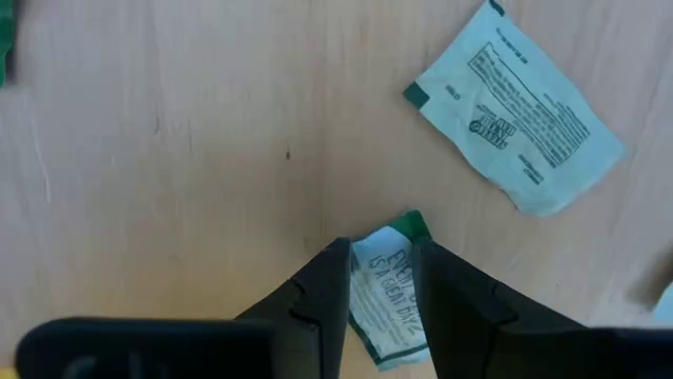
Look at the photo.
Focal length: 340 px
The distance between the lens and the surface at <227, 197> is 0.102 m.
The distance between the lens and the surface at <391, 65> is 0.092 m.
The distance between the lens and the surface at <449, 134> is 0.097 m.
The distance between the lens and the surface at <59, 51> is 0.090 m.
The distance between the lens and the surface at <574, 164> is 0.100 m.
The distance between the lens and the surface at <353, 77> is 0.093 m.
